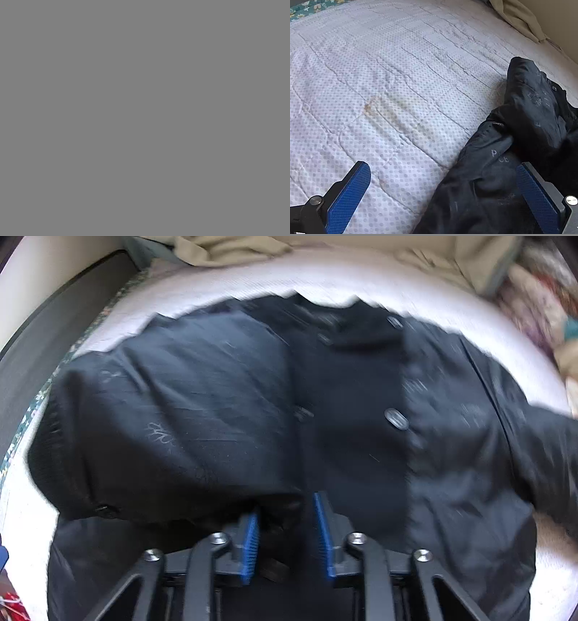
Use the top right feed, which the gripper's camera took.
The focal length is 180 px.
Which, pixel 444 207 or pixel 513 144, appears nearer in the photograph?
pixel 444 207

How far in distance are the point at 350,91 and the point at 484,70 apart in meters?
0.285

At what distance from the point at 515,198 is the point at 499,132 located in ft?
0.313

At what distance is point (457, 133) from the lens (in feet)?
0.844

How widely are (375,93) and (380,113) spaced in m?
0.040

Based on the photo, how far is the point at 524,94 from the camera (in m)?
0.245

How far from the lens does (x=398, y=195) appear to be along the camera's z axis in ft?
0.598

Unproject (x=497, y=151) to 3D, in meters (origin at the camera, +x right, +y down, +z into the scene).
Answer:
(0.083, 0.046, 0.215)

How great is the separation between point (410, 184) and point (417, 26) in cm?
38.3

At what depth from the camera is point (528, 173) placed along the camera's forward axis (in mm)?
89

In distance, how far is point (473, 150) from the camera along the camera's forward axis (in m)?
0.205

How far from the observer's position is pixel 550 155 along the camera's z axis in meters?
0.211

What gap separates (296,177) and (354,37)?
29.5cm

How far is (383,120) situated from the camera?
0.768ft

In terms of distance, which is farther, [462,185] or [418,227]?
[462,185]

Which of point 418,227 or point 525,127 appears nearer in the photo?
point 418,227

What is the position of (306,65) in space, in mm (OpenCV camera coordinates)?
(-229, -89, 246)

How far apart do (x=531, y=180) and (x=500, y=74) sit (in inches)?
13.97

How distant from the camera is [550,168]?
0.210m

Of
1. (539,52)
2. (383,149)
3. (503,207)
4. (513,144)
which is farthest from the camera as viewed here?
(539,52)

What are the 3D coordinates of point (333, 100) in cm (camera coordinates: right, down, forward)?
(-14.7, -2.3, 22.7)

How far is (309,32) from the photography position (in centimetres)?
29.5

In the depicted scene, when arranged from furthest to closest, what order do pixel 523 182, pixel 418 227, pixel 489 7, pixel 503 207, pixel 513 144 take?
pixel 489 7 > pixel 513 144 > pixel 503 207 > pixel 418 227 > pixel 523 182
